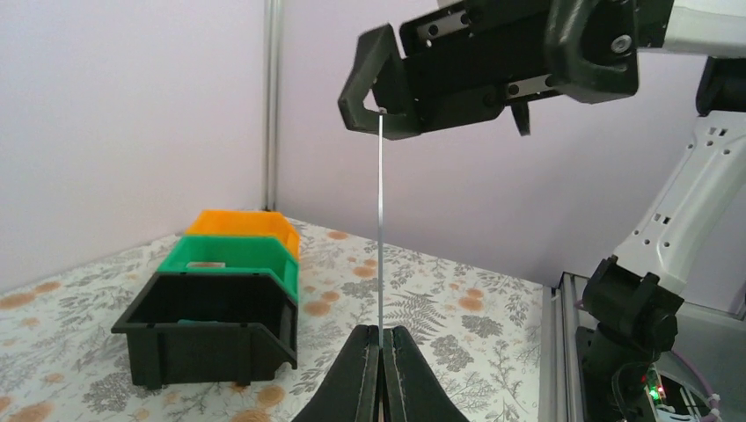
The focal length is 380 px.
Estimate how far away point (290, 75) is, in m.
0.908
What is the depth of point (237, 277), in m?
0.490
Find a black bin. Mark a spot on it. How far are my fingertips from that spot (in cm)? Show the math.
Where the fingertips would meet: at (381, 347), depth ≈ 9.5 cm
Black bin: at (208, 324), depth ≈ 38.4 cm
Forward = object depth - fingertip depth = 38.4 - 9.5 = 28.9 cm
Right of the fingertips ≈ -17.0 cm
Down from the fingertips ≈ 8.2 cm
Total distance = √(forward² + right² + down²) = √(28.9² + (-17.0)² + 8.2²) = 34.5 cm
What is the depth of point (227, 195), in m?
0.888
